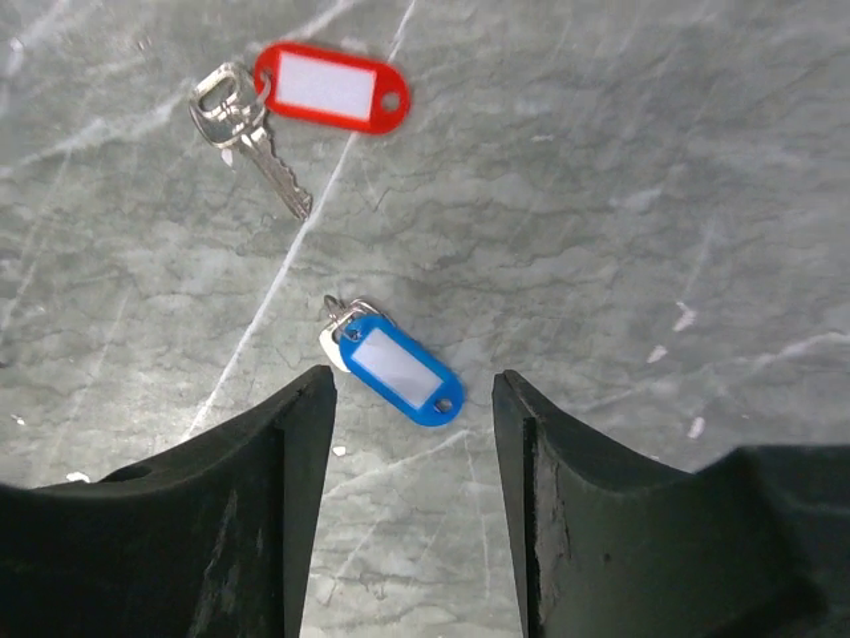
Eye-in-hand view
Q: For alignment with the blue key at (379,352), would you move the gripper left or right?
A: That's left.
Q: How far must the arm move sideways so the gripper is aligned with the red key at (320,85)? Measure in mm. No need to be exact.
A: 33 mm to the left, more or less.
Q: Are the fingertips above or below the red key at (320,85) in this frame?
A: The fingertips appear below the red key at (320,85) in the frame.
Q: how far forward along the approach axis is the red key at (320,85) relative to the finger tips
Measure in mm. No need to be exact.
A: 77 mm or so.
